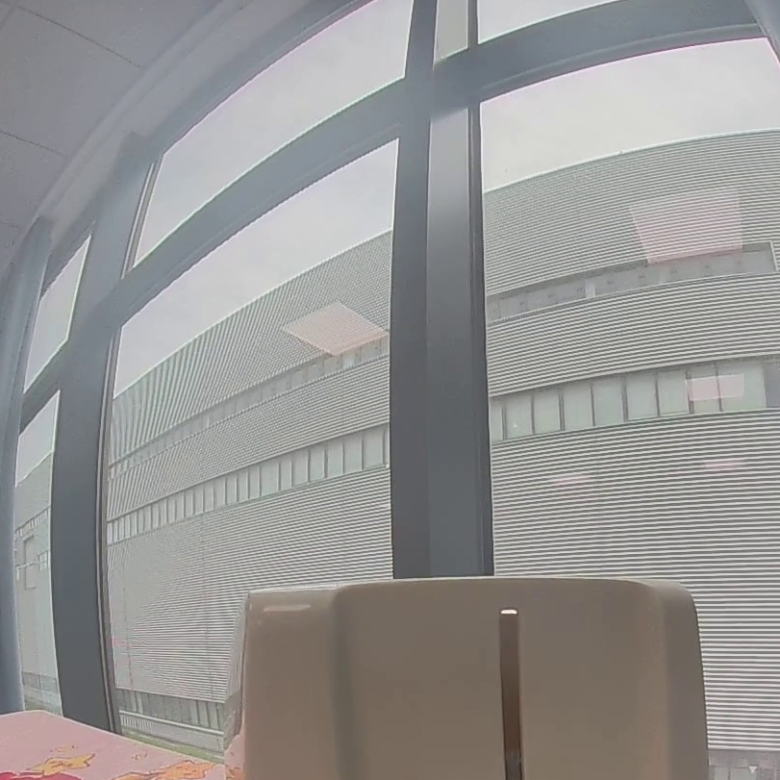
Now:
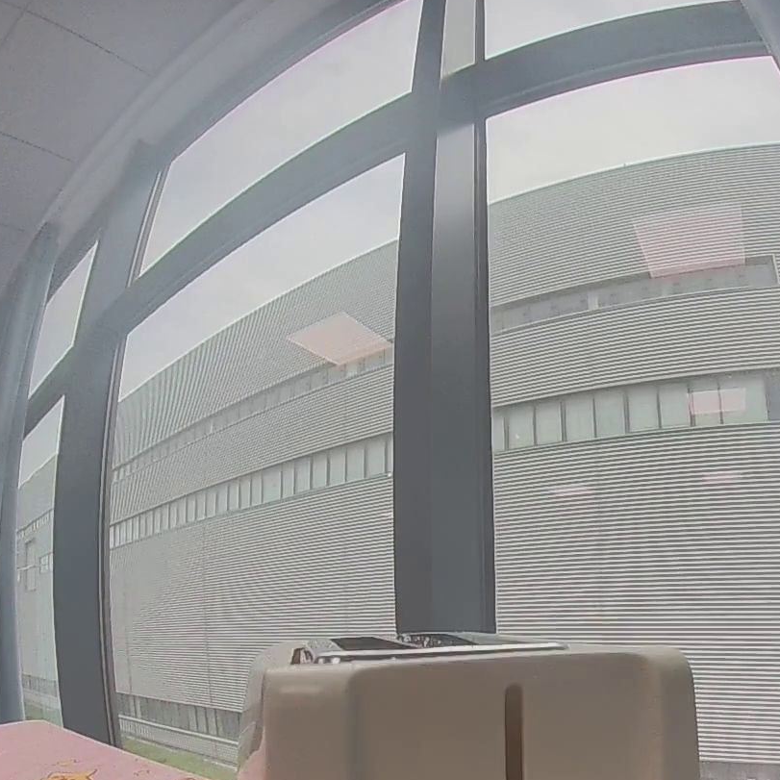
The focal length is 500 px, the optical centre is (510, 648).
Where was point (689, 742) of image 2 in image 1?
[695, 690]
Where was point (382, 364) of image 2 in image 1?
[377, 355]
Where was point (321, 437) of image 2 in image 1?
[320, 428]
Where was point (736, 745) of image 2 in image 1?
[737, 736]
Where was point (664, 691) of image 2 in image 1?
[667, 624]
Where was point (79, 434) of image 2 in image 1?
[75, 429]
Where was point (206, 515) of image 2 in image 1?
[204, 508]
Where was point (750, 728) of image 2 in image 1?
[751, 719]
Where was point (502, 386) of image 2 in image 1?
[499, 375]
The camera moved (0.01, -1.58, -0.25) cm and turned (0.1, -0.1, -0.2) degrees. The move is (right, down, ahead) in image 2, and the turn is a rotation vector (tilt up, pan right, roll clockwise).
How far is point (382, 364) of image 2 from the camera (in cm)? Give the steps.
Match in image 1: (377, 355)
Lens distortion: too large to triangulate
Estimated depth ≈ 80.4 cm
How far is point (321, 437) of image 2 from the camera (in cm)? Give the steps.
Match in image 1: (320, 428)
Lens distortion: too large to triangulate
Estimated depth ≈ 88.0 cm
